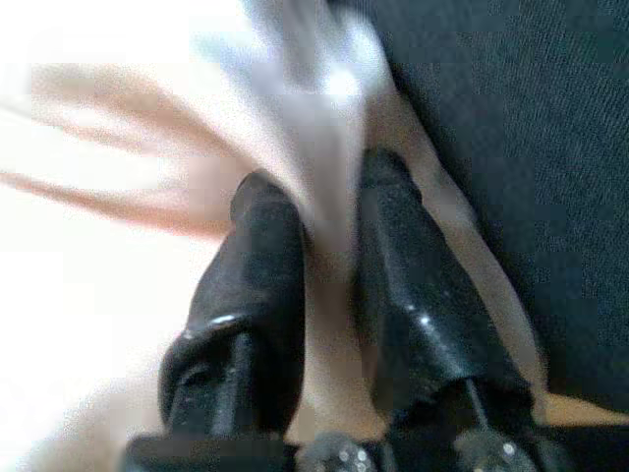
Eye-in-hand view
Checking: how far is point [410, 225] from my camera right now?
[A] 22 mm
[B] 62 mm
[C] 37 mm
[B]
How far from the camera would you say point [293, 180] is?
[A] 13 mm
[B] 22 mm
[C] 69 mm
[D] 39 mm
[C]
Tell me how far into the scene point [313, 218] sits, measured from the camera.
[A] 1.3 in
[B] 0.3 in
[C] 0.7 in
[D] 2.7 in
[D]
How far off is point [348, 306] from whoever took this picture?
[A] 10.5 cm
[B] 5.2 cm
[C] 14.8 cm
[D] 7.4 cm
[D]
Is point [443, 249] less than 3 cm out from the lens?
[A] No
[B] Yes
[A]
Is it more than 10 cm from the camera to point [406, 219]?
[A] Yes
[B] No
[B]
